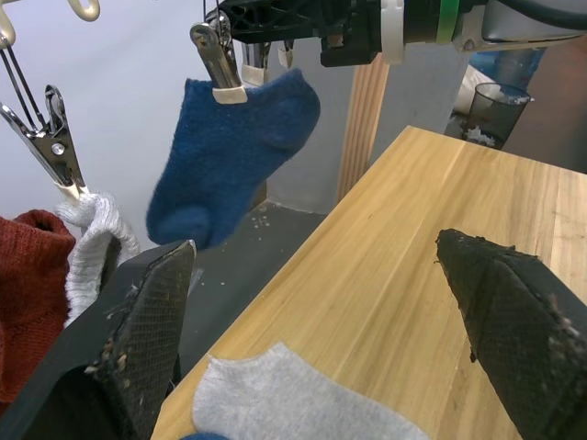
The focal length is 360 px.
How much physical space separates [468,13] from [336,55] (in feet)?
0.22

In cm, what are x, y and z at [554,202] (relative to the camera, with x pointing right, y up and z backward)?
(34.5, 2.3, -47.4)

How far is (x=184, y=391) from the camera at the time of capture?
0.28 m

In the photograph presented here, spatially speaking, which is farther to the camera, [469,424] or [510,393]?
[469,424]

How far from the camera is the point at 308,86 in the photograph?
0.23 m

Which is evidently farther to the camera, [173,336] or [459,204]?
[459,204]

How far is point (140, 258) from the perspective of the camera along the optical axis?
0.08 metres

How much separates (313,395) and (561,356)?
0.817 feet

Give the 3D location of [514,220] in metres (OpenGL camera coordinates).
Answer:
(0.275, 0.000, -0.447)

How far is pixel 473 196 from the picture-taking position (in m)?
0.48

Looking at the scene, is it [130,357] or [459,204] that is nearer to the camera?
[130,357]

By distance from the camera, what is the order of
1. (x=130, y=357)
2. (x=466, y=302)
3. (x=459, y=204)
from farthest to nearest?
(x=459, y=204), (x=466, y=302), (x=130, y=357)

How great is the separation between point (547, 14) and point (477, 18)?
30 mm

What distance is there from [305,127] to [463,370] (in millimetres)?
235

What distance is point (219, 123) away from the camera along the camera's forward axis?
23.4 cm

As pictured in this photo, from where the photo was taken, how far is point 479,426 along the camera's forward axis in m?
0.27

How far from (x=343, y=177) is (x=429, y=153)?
0.14 meters

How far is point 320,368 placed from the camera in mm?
298

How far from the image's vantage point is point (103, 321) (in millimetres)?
62

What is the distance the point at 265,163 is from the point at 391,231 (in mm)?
220

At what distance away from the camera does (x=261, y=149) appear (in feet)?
0.83

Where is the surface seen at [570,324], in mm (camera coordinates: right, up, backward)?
(47, -18, -60)

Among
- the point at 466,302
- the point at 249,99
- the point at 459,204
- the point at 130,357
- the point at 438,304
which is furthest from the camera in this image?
the point at 459,204
